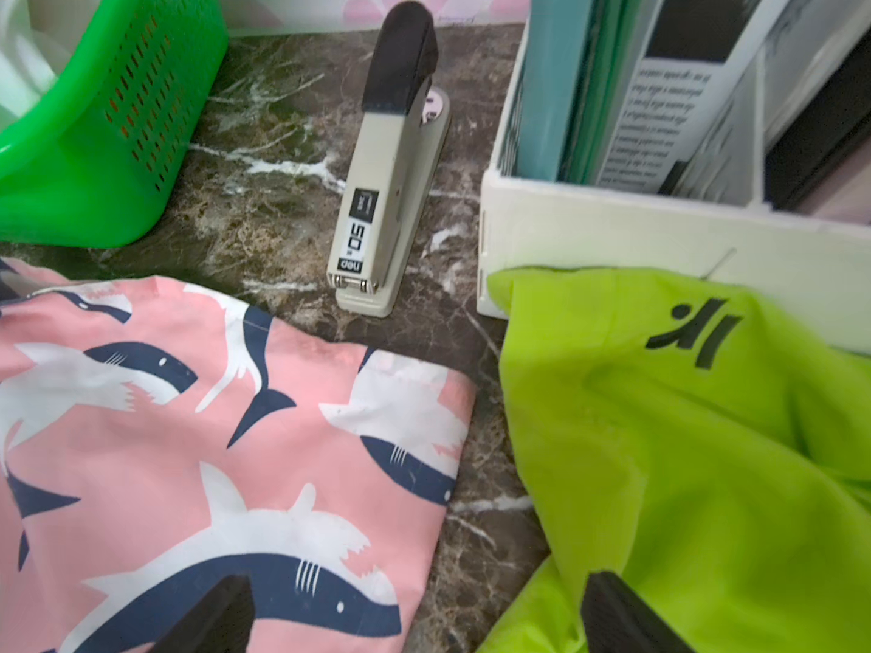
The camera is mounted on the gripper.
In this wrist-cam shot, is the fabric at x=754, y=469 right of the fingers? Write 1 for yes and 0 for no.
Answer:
1
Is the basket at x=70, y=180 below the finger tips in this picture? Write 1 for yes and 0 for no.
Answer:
0
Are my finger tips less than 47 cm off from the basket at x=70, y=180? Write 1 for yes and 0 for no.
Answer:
1
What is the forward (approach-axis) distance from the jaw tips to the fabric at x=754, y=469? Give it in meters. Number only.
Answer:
0.060
